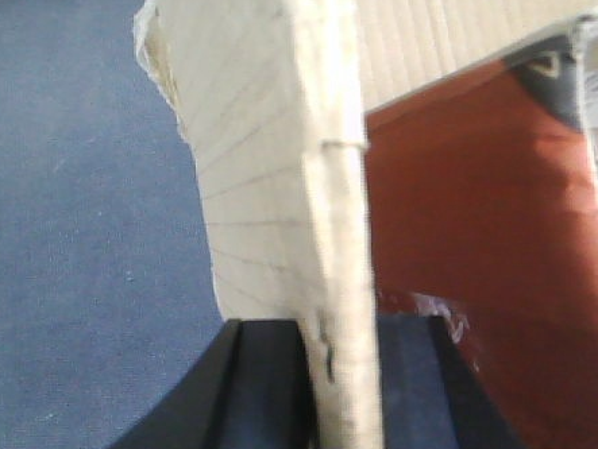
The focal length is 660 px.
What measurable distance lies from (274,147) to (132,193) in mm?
544

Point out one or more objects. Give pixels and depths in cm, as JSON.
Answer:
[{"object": "corrugated carton", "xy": [257, 78], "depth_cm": 9.9}, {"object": "reddish-brown panel", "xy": [487, 281], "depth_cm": 14.5}]

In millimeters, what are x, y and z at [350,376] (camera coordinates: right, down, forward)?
(6, 18, 79)

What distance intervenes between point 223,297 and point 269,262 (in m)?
0.076

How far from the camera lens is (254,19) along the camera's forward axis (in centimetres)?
9.5

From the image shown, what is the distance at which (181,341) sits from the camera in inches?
22.62

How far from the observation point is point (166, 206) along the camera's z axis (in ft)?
2.040

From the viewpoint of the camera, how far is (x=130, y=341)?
56.5cm

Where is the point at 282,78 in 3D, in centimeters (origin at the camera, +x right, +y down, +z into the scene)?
(-0.2, -1.9, 8.6)

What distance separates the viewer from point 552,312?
12.7 centimetres

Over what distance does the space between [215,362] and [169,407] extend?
0.42 inches

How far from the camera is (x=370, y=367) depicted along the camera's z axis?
8.1 cm

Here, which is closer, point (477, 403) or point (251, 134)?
point (477, 403)

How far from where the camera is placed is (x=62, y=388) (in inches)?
21.24

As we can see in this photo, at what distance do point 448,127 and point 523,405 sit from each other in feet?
0.213

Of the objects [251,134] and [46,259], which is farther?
[46,259]

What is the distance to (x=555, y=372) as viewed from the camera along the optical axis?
135 mm
